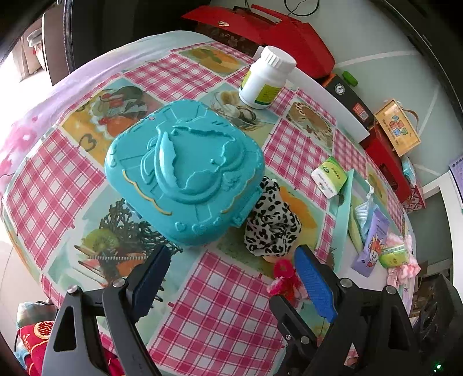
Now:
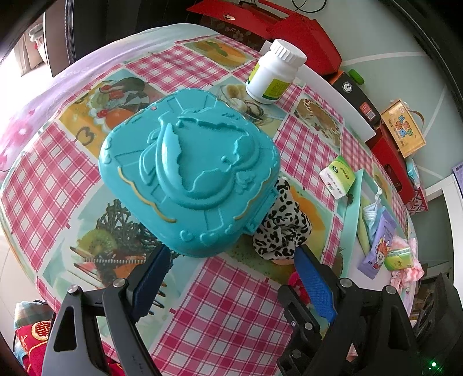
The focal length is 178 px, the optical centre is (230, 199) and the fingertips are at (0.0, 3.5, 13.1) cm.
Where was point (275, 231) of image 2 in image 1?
[263, 228]
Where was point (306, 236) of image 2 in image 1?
[296, 234]
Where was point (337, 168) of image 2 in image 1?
[328, 168]
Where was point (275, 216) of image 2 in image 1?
[264, 215]
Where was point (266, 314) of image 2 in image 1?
[260, 308]
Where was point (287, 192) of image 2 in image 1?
[276, 193]
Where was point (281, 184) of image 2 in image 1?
[270, 186]
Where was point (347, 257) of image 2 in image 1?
[338, 255]
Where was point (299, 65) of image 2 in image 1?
[289, 70]
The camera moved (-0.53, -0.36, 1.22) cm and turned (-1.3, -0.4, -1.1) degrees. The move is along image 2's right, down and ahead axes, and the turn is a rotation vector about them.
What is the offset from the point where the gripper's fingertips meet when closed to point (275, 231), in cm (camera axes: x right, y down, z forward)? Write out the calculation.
In image 1: (263, 228)
Lens distortion: too large to triangulate
Estimated depth ≈ 12.6 cm
Right of the camera = (x - centre x) · depth / focal length = (275 - 230) · 12.6 / 178 = 3.2 cm
Down from the camera = (y - centre y) · depth / focal length = (231 - 199) · 12.6 / 178 = 2.3 cm
Offset = (right, down, depth) - fingertips = (3.2, 2.3, 12.6) - (0.0, 3.5, 13.1) = (3.2, -1.2, -0.5) cm
Between the fingers? maybe
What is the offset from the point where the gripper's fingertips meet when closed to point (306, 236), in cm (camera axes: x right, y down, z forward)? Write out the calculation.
In image 1: (296, 234)
Lens distortion: too large to triangulate
Estimated depth ≈ 14.5 cm
Right of the camera ≈ 6.7 cm
Down from the camera ≈ 3.3 cm
Offset = (right, down, depth) - fingertips = (6.7, 3.3, 14.5) - (0.0, 3.5, 13.1) = (6.7, -0.2, 1.4) cm
Between the fingers? no
